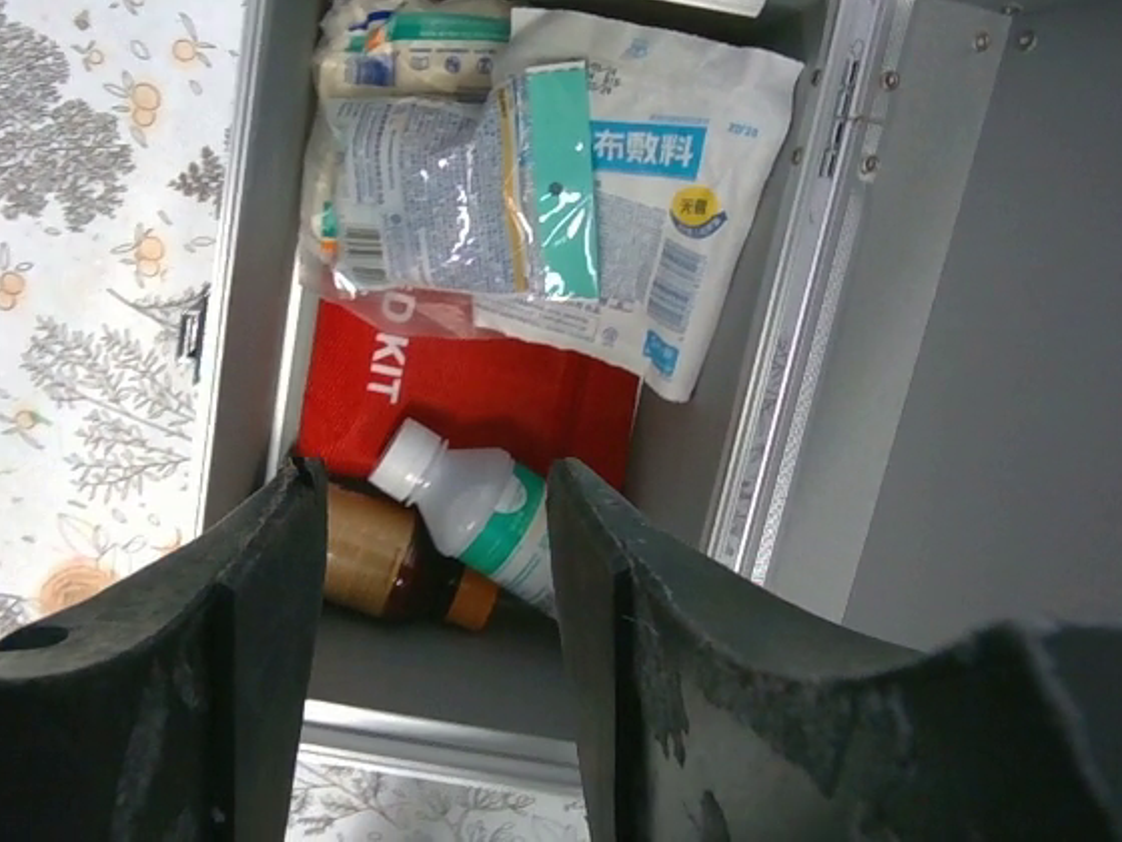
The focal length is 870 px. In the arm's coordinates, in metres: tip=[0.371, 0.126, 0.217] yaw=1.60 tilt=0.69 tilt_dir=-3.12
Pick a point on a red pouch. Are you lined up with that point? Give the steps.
Red pouch: at (511, 395)
Where the gripper would land if lowered straight down: (441, 327)
Offset right in the image: about 0.027 m
Offset up in the image: about -0.029 m
Image right, in the arm's axes = (cos(yaw), sin(yaw)) = (cos(1.60), sin(1.60)) = (-0.029, 1.000)
Image up, in the arm's axes = (-sin(yaw), cos(yaw)) = (-1.000, -0.029)
Move = offset right * image right + offset up * image up = 0.027 * (-0.029, 1.000) + (-0.029) * (-1.000, -0.029) = (0.028, 0.028) m
Target = tip + move = (0.371, 0.126) + (0.028, 0.028) = (0.399, 0.154) m
Length of the move = sqrt(0.028^2 + 0.028^2) = 0.040 m
Lined up (within 0.02 m)? 0.040 >= 0.02, so no
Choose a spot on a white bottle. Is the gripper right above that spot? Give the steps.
White bottle: at (477, 496)
Where the gripper would land if lowered straight down: (441, 327)
Offset right in the image: about 0.012 m
Offset up in the image: about -0.060 m
Image right, in the arm's axes = (cos(yaw), sin(yaw)) = (cos(1.60), sin(1.60)) = (-0.029, 1.000)
Image up, in the arm's axes = (-sin(yaw), cos(yaw)) = (-1.000, -0.029)
Move = offset right * image right + offset up * image up = 0.012 * (-0.029, 1.000) + (-0.060) * (-1.000, -0.029) = (0.060, 0.014) m
Target = tip + move = (0.371, 0.126) + (0.060, 0.014) = (0.431, 0.140) m
Length of the move = sqrt(0.060^2 + 0.014^2) = 0.062 m
Lined up (within 0.02 m)? 0.062 >= 0.02, so no
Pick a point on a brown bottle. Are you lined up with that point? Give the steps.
Brown bottle: at (393, 580)
Where the gripper would land if lowered straight down: (441, 327)
Offset right in the image: about -0.020 m
Offset up in the image: about -0.095 m
Image right, in the arm's axes = (cos(yaw), sin(yaw)) = (cos(1.60), sin(1.60)) = (-0.029, 1.000)
Image up, in the arm's axes = (-sin(yaw), cos(yaw)) = (-1.000, -0.029)
Move = offset right * image right + offset up * image up = -0.020 * (-0.029, 1.000) + (-0.095) * (-1.000, -0.029) = (0.096, -0.017) m
Target = tip + move = (0.371, 0.126) + (0.096, -0.017) = (0.467, 0.109) m
Length of the move = sqrt(0.096^2 + (-0.017)^2) = 0.097 m
Lined up (within 0.02 m)? 0.097 >= 0.02, so no
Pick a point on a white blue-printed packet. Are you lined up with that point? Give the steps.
White blue-printed packet: at (690, 95)
Where the gripper would land if lowered straight down: (441, 327)
Offset right in the image: about 0.075 m
Offset up in the image: about 0.077 m
Image right, in the arm's axes = (cos(yaw), sin(yaw)) = (cos(1.60), sin(1.60)) = (-0.029, 1.000)
Image up, in the arm's axes = (-sin(yaw), cos(yaw)) = (-1.000, -0.029)
Move = offset right * image right + offset up * image up = 0.075 * (-0.029, 1.000) + 0.077 * (-1.000, -0.029) = (-0.079, 0.073) m
Target = tip + move = (0.371, 0.126) + (-0.079, 0.073) = (0.292, 0.199) m
Length of the move = sqrt((-0.079)^2 + 0.073^2) = 0.108 m
Lined up (within 0.02 m)? 0.108 >= 0.02, so no
